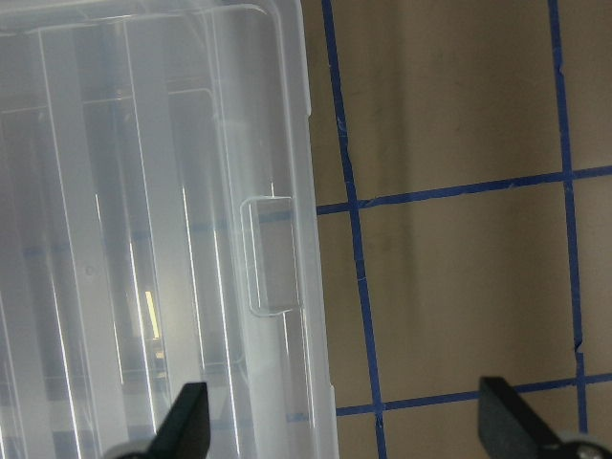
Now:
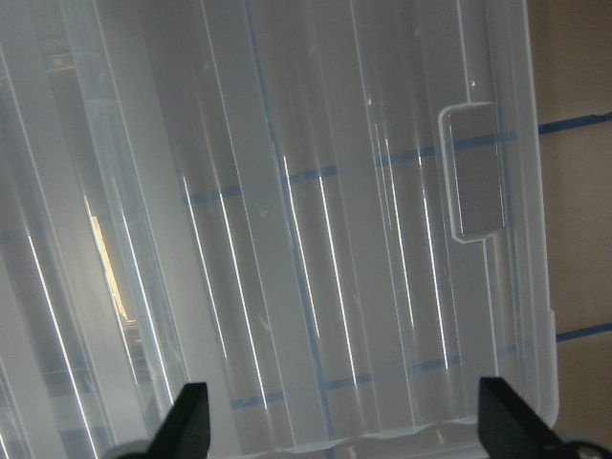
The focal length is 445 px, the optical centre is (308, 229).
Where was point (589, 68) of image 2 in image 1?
out of view
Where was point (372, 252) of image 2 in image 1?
[438, 278]
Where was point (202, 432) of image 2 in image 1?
on the gripper
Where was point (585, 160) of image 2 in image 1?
out of view
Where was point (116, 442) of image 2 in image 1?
hidden
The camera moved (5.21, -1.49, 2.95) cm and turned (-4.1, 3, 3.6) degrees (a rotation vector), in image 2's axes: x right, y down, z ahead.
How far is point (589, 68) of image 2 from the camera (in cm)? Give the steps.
In image 1: out of view, so can't triangulate
Depth ≈ 45.7 cm
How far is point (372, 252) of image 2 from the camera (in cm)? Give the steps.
In image 1: (438, 278)
Lens distortion: small
Without the rotation = (438, 278) rotated by (4.1, -3, -3.6) degrees = (414, 238)
Parallax in x = 414 − 372 = 42 px
Pixels from centre = 414 − 308 = 106 px
Depth = (focal length × move right − pixels from centre × move ahead) ÷ parallax = (445 × 5.21 − 106 × 2.95) ÷ 42 = (2318.45 − 312.7) ÷ 42 = 2005.75 ÷ 42 = 47.8 cm
